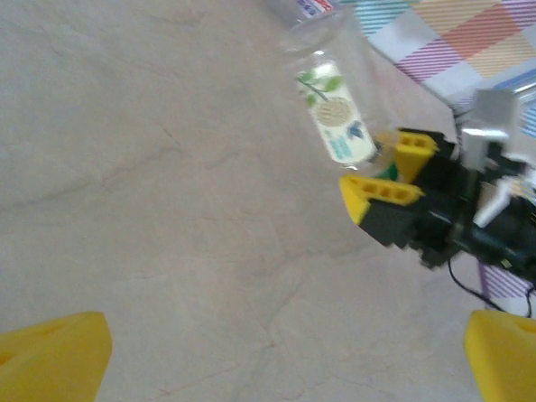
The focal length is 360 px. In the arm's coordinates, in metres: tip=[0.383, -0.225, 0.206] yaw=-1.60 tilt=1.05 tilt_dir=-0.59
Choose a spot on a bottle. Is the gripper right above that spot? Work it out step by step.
Bottle: at (326, 48)
Spot straight below the gripper: (84, 333)
Error right in the image ≈ 0.072 m
Error up in the image ≈ 0.168 m
Image right, in the arm's axes = (cos(yaw), sin(yaw)) = (cos(-1.60), sin(-1.60)) = (-0.029, -1.000)
Image up, in the arm's axes = (-sin(yaw), cos(yaw)) = (1.000, -0.029)
Move = error right · image right + error up · image up = 0.072 · (-0.029, -1.000) + 0.168 · (1.000, -0.029) = (0.166, -0.077) m
Goal = tip + move = (0.383, -0.225) + (0.166, -0.077) = (0.549, -0.302) m
Length of the move = √(0.166² + (-0.077)²) = 0.183 m
Lined up (within 0.02 m)? 0.183 ≥ 0.02, so no
